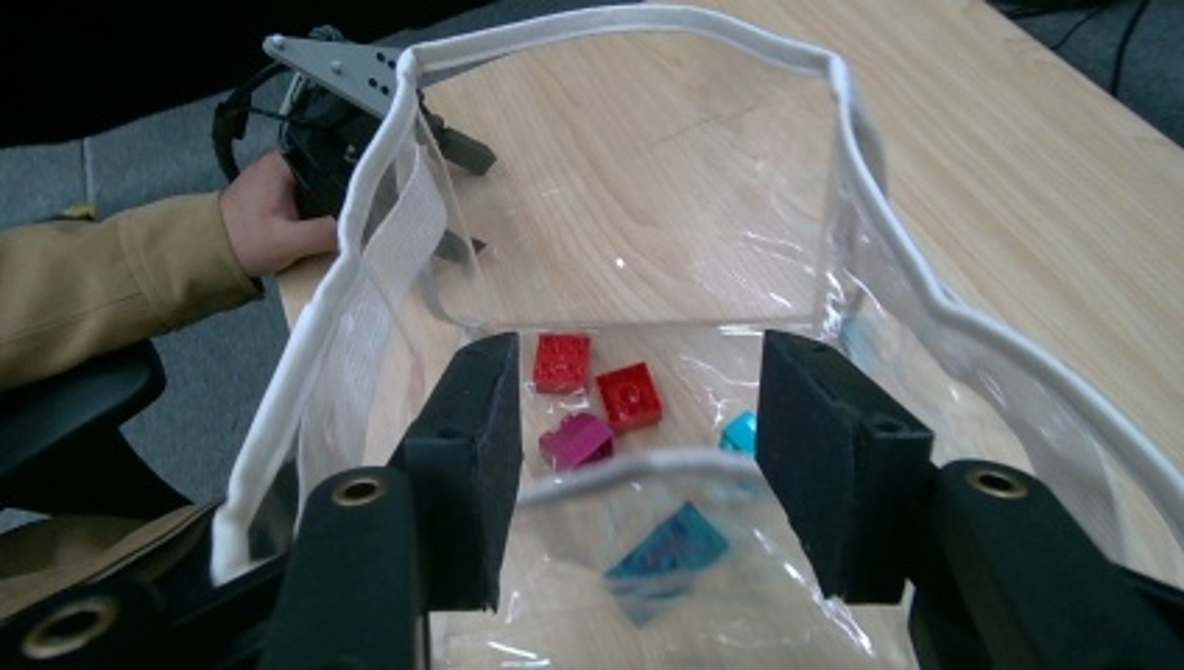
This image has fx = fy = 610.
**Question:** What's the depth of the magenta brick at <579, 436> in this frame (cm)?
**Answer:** About 32.3 cm

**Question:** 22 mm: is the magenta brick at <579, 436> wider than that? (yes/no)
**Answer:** Yes

